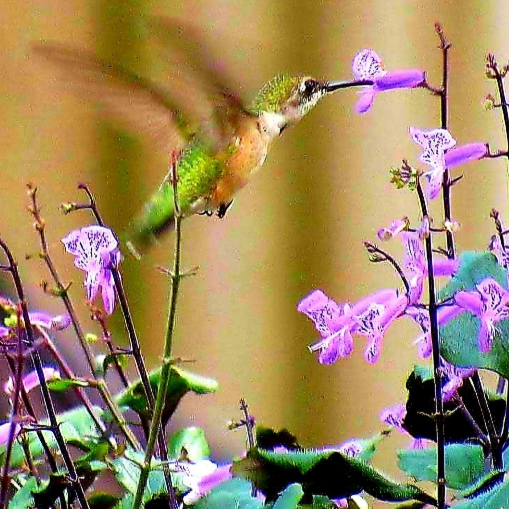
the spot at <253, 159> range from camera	43.6 cm.
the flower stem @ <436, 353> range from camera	29.6 cm.
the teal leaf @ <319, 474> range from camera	30.1 cm.
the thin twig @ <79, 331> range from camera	32.1 cm.
